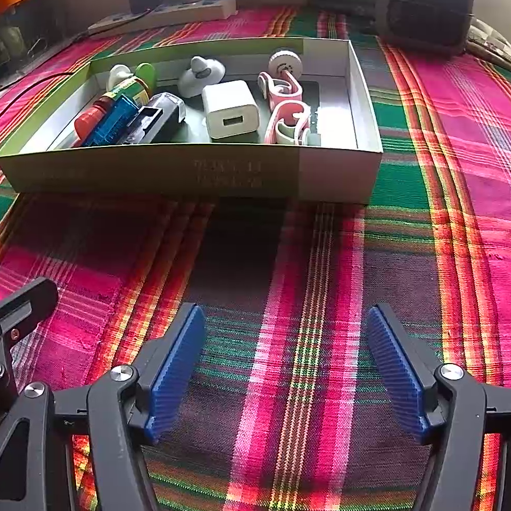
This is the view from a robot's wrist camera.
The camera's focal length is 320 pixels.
check: width of the white charger block at [230, 109] < 0.01 meters? Reply YES or NO.
Answer:
NO
the depth at the white charger block at [230, 109]? A rough figure will do.
Answer:
about 0.18 meters
